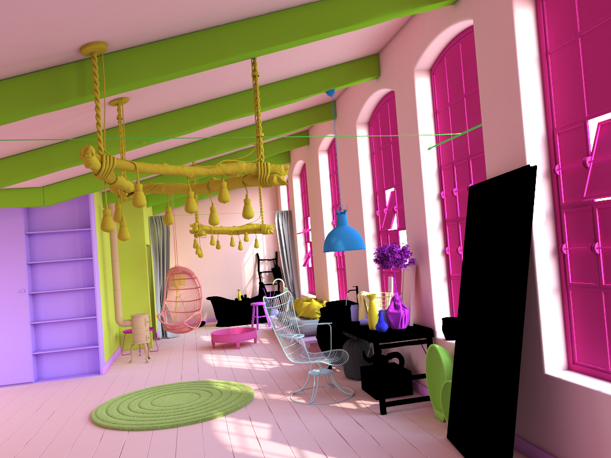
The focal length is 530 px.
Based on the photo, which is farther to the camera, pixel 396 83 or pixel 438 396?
pixel 396 83

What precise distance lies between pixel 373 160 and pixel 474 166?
273 cm

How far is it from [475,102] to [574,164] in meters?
1.48

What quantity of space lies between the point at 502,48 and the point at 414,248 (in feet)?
8.17

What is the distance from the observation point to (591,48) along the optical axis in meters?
3.52

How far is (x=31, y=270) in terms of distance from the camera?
8.48 m

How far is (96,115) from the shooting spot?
3795 mm

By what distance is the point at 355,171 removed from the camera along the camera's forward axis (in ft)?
25.7

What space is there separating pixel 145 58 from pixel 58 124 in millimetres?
1684

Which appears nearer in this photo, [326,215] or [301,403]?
[301,403]

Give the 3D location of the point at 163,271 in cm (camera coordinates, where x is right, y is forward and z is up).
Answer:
(-324, 1209, -83)

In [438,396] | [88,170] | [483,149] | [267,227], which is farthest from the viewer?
[267,227]

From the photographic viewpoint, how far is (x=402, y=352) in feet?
21.5

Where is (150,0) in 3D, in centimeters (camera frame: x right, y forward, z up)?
(-101, 342, 152)

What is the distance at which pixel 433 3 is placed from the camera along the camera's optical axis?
4.58 meters

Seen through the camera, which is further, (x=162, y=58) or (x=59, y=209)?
(x=59, y=209)

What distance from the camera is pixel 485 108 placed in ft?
14.4

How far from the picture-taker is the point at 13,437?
5.59 metres

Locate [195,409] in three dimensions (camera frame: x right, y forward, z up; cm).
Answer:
(-123, 592, -195)

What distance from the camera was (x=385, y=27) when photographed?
5.67 meters

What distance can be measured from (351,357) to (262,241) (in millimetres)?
7982

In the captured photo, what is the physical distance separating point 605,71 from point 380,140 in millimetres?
4042

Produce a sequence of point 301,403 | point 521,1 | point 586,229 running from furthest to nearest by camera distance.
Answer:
point 301,403
point 521,1
point 586,229
